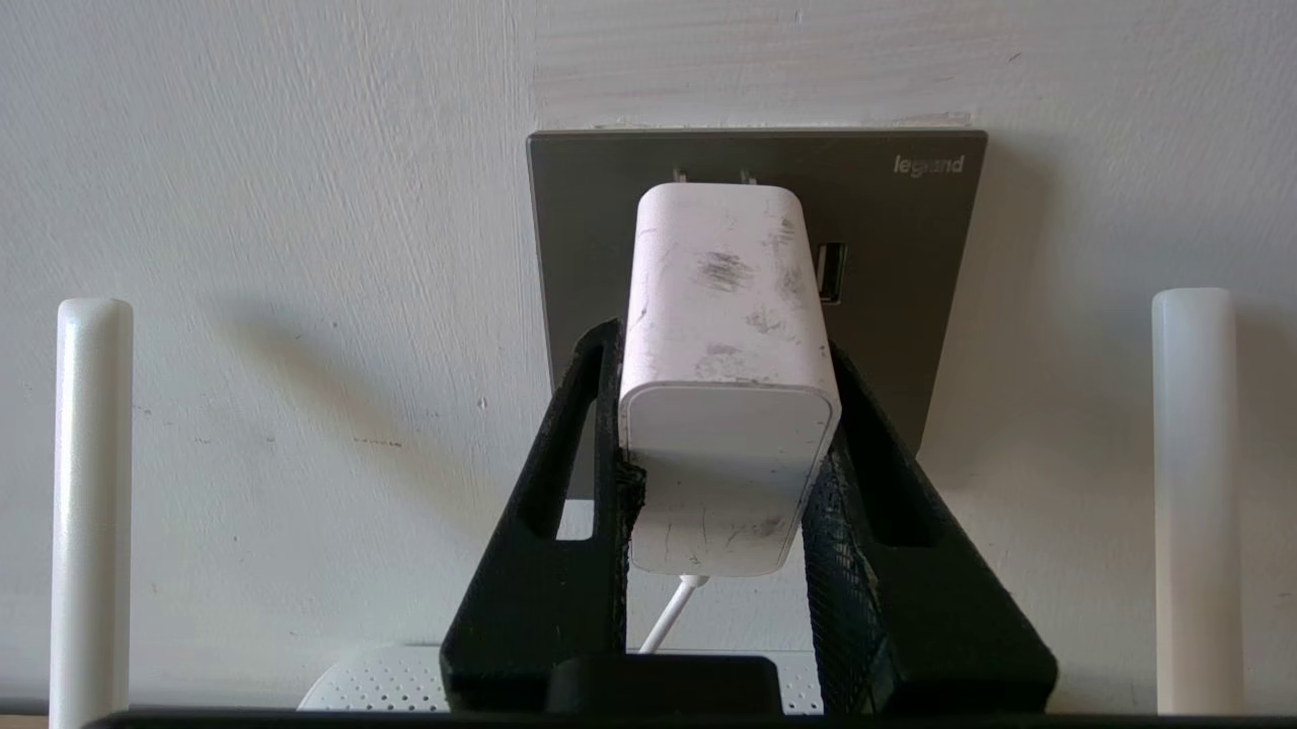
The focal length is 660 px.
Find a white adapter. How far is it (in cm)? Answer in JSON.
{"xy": [727, 413], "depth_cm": 9.0}
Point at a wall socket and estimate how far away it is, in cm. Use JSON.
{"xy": [880, 183], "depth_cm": 12.2}
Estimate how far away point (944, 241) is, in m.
0.127
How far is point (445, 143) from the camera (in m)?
0.131
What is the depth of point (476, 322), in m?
0.150
